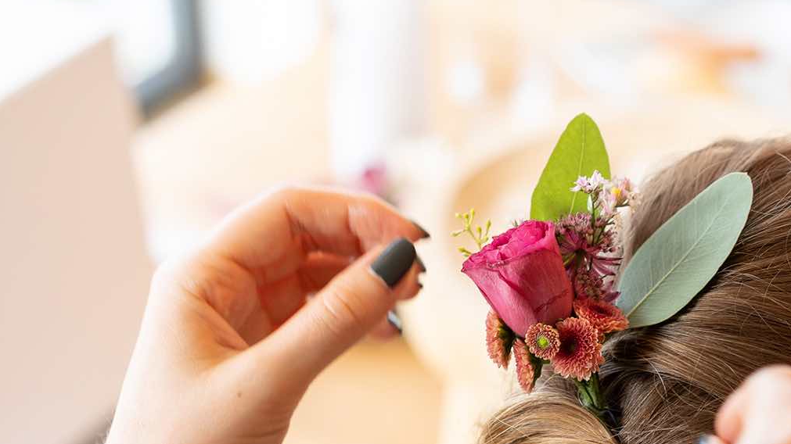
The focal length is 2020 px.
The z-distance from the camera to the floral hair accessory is 71.2 centimeters.
